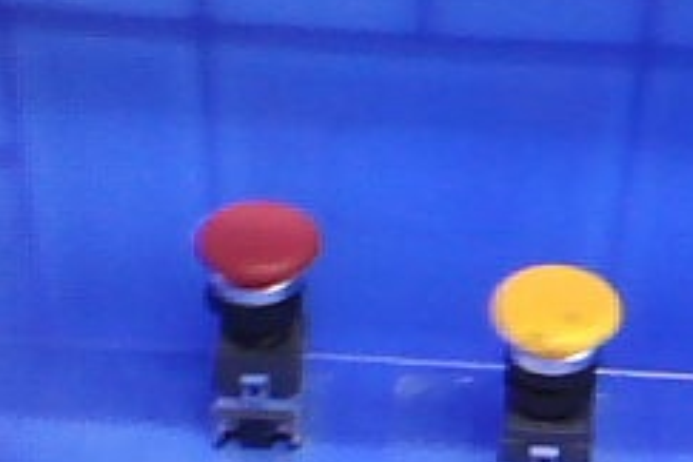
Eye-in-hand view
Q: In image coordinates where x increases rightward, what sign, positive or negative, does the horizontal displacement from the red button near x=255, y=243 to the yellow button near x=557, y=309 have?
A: positive
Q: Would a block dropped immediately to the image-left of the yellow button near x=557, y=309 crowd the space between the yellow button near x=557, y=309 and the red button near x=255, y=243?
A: yes
